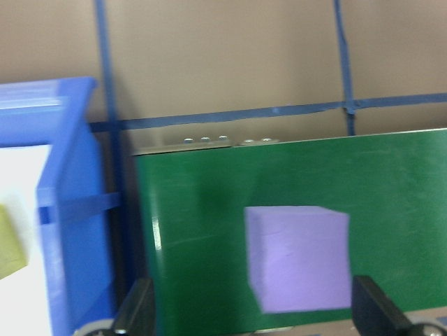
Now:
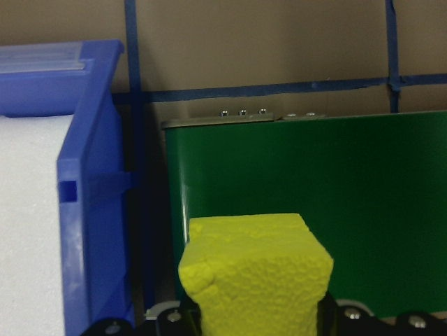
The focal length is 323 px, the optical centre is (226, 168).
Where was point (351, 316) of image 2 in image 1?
on the gripper
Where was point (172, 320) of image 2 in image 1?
on the gripper
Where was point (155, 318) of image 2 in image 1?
on the gripper
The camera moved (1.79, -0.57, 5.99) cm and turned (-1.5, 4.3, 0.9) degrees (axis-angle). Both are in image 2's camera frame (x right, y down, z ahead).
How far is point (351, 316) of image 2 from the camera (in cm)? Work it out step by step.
Same point in image 1: it moves with the camera, so can't triangulate
Depth by eye ≈ 10.7 cm
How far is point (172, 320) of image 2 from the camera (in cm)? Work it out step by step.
Same point in image 1: it moves with the camera, so can't triangulate
Depth by eye ≈ 10.7 cm
